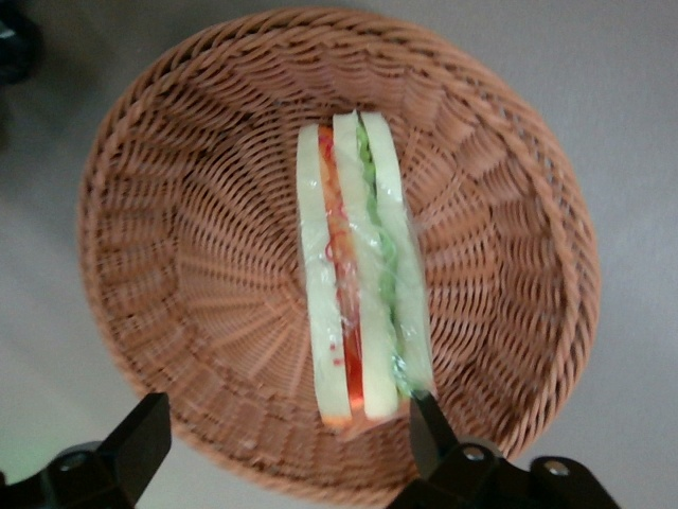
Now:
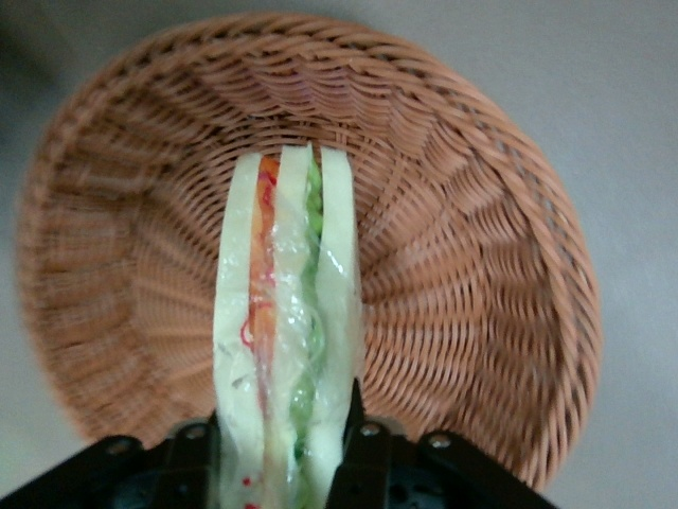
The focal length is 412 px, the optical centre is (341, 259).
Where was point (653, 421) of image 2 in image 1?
[654, 360]
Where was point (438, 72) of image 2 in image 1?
[444, 50]
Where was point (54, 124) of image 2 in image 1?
[109, 118]
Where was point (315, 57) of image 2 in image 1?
[336, 44]
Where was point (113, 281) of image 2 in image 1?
[159, 259]
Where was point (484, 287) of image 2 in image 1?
[495, 245]
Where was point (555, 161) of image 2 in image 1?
[554, 126]
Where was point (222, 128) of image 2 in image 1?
[252, 114]
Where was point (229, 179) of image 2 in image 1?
[261, 159]
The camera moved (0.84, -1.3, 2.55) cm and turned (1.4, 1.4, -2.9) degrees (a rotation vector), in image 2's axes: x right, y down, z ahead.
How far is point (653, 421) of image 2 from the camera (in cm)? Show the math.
Match in image 1: (654, 360)
Lens distortion: small
With the camera's turn undone = (654, 360) rotated by (-1.4, -1.4, 2.9) degrees = (635, 384)
Parallax in y = 384 − 421 = -37 px
Pixels from centre = 384 − 259 = 125 px
Depth = (focal length × move down − pixels from centre × move ahead) ÷ parallax = (412 × (-1.3) − 125 × 2.55) ÷ (-37) = (-535.6 − 318.75) ÷ (-37) = -854.35 ÷ (-37) = 23.1 cm
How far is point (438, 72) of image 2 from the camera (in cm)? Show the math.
Match in image 1: (444, 50)
Lens distortion: small
With the camera's turn undone = (444, 50) rotated by (-1.4, -1.4, 2.9) degrees = (442, 69)
Parallax in x = 442 − 438 = 4 px, too small to triangulate
Depth ≈ 15.4 cm
